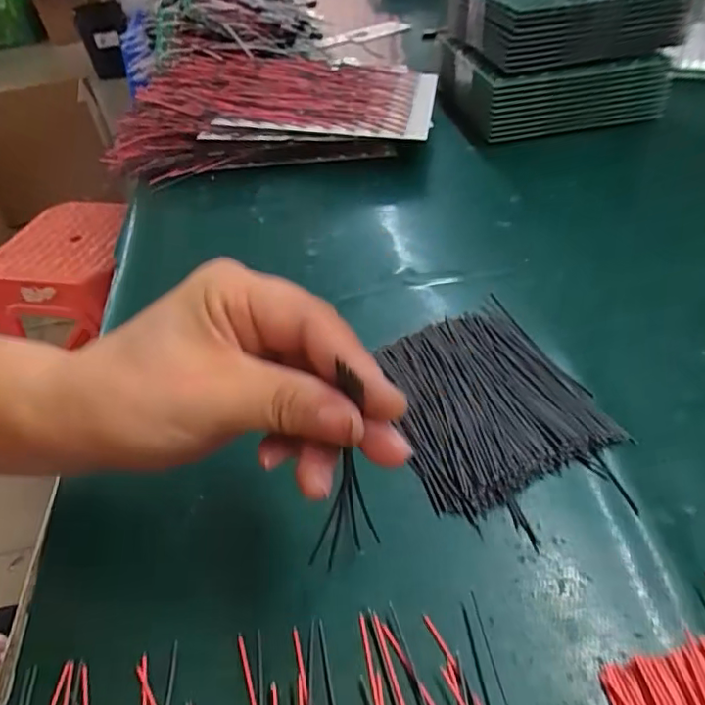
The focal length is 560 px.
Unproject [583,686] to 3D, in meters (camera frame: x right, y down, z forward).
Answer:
(0.089, 0.130, 0.216)

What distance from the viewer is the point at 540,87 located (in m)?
0.579

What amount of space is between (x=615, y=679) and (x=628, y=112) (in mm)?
566

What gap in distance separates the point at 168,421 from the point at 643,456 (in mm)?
235

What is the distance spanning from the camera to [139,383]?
19.5cm

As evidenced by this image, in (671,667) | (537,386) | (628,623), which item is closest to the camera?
(671,667)

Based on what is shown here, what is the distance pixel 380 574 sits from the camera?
256 millimetres

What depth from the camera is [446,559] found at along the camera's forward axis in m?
0.261

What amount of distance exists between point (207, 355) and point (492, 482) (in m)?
0.156

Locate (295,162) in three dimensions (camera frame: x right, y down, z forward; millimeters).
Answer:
(-61, -204, 599)

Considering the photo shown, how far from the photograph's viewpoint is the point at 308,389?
0.628ft

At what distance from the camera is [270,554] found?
0.262 meters

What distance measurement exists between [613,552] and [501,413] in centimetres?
8.6

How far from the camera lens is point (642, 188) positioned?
0.620m

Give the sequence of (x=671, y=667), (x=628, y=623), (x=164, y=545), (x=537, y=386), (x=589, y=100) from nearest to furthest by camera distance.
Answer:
(x=671, y=667) < (x=628, y=623) < (x=164, y=545) < (x=537, y=386) < (x=589, y=100)

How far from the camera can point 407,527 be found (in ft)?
0.897

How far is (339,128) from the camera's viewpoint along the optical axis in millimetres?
556

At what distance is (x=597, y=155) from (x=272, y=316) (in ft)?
1.784

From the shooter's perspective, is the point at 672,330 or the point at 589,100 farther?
the point at 589,100

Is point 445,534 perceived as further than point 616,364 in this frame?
No

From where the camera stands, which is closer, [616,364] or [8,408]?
[8,408]

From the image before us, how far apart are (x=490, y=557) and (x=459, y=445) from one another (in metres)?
0.058

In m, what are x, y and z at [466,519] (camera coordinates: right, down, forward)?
(0.056, 0.082, 0.273)
